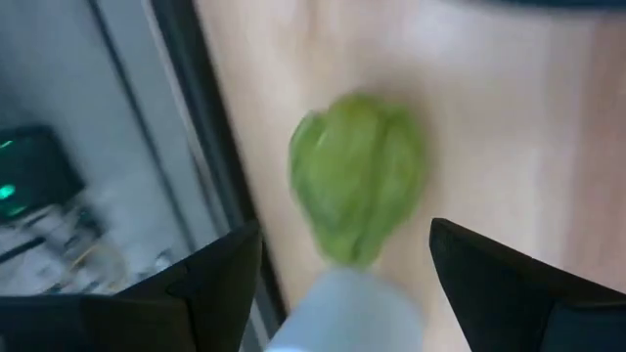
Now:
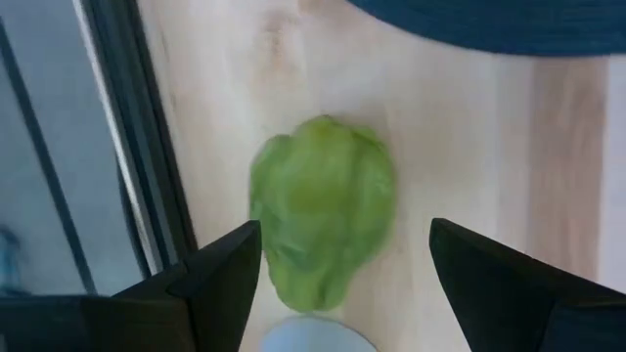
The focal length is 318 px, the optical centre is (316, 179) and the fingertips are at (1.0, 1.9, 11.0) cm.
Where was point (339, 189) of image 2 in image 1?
[364, 166]
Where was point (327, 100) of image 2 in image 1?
[365, 72]
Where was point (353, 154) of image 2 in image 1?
[377, 134]
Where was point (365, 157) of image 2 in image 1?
[389, 136]
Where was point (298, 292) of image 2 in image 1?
[334, 251]
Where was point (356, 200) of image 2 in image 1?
[380, 175]
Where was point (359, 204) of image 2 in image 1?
[383, 179]
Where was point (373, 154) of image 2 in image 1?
[397, 132]
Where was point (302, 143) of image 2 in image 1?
[332, 122]
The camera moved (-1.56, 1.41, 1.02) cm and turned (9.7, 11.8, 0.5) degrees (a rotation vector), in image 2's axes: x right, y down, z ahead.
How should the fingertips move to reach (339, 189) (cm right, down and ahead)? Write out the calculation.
Match in image 1: (364, 166)
Lens distortion: small
With the camera's turn undone = (364, 166) rotated by (-9.7, -11.8, -0.5) degrees = (298, 220)
Parallax in x = 298 - 339 = -41 px
Pixels from centre = 298 - 316 = -18 px
Depth = (focal length * move right - pixels from centre * move ahead) / parallax = (318 * (-1.56) - (-18) * 1.02) / (-41) = (-496.08 - (-18.36)) / (-41) = -477.72 / (-41) = 11.7 cm
Right of the camera = (x - centre x) * depth / focal length = (339 - 316) * 11.7 / 318 = 0.8 cm
Down from the camera = (y - centre y) * depth / focal length = (189 - 179) * 11.7 / 318 = 0.4 cm
From the fingertips = (right, down, depth) - fingertips = (0.8, 0.4, 11.7) - (1.0, 1.9, 11.0) = (-0.2, -1.5, 0.7) cm
Is that point where the fingertips would close? maybe
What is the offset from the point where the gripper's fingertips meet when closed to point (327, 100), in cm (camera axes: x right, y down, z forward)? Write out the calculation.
Match in image 1: (365, 72)
Lens distortion: small
With the camera's turn undone = (365, 72) rotated by (-9.7, -11.8, -0.5) degrees = (298, 130)
Parallax in y = 130 - 100 = 30 px
Pixels from centre = 130 - 179 = -49 px
Depth = (focal length * move down - pixels from centre * move ahead) / parallax = (318 * 1.41 - (-49) * 1.02) / 30 = (448.38 - (-49.98)) / 30 = 498.36 / 30 = 16.6 cm
Right of the camera = (x - centre x) * depth / focal length = (327 - 316) * 16.6 / 318 = 0.6 cm
Down from the camera = (y - centre y) * depth / focal length = (100 - 179) * 16.6 / 318 = -4.1 cm
From the fingertips = (right, down, depth) - fingertips = (0.6, -4.1, 16.6) - (1.0, 1.9, 11.0) = (-0.4, -6.0, 5.6) cm
Is that point where the fingertips would close? no
